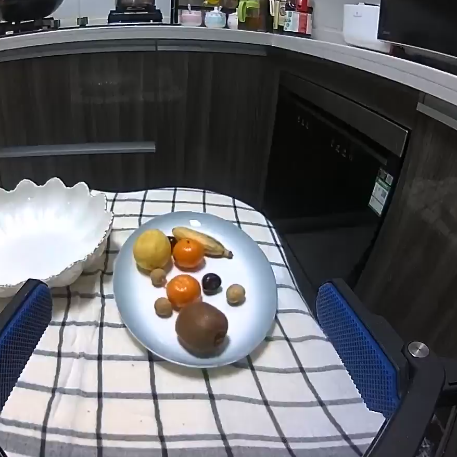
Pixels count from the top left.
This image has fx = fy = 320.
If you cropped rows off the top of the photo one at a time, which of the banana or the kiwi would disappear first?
The banana
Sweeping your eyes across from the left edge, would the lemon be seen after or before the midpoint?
Before
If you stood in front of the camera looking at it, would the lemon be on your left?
No
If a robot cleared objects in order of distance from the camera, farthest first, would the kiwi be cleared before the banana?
No
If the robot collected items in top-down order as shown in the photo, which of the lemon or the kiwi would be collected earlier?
The lemon
